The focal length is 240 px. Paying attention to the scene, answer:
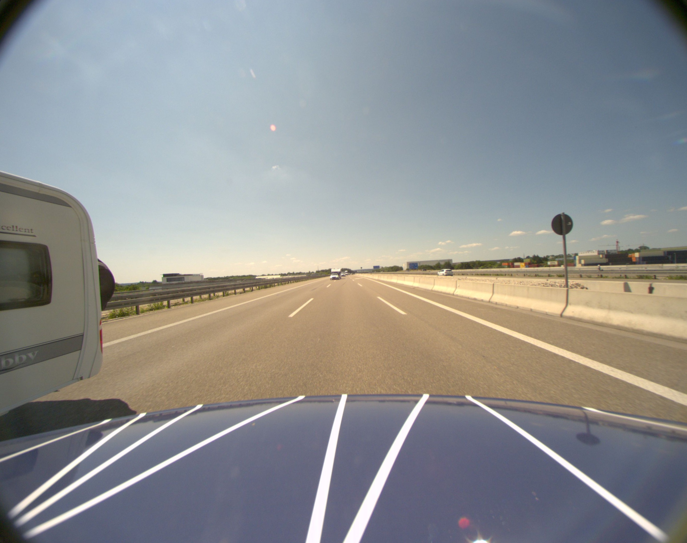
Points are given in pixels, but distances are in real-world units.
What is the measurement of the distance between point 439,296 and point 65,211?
14.7m

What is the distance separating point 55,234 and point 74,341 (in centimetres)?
116

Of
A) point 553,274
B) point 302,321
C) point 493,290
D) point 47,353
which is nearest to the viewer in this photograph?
point 47,353

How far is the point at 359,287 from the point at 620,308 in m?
20.0

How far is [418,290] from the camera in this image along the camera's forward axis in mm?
18786

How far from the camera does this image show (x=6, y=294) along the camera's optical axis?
213 centimetres

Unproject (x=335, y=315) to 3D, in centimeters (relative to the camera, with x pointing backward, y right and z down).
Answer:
(-932, -35, 159)

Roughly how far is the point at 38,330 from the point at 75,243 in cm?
96

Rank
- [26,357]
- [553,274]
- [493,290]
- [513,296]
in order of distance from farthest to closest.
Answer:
[553,274]
[493,290]
[513,296]
[26,357]

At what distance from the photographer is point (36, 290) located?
2.33 m

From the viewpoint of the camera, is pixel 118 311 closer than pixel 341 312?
Yes

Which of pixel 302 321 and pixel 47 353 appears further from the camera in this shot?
pixel 302 321

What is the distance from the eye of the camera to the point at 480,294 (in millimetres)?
11488

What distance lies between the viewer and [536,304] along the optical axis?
26.5ft

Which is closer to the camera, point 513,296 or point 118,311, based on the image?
point 118,311

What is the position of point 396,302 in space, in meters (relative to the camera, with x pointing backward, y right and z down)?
(-12.56, 2.67, 1.45)

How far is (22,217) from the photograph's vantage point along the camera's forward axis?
88.7 inches

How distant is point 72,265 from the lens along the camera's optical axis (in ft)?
8.75

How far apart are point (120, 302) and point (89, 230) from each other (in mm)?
1044

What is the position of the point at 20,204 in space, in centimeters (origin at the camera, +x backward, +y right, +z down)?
(-224, -302, -65)

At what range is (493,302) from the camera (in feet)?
33.6

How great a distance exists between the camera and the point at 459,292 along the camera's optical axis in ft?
44.3

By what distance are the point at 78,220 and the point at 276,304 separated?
427 inches
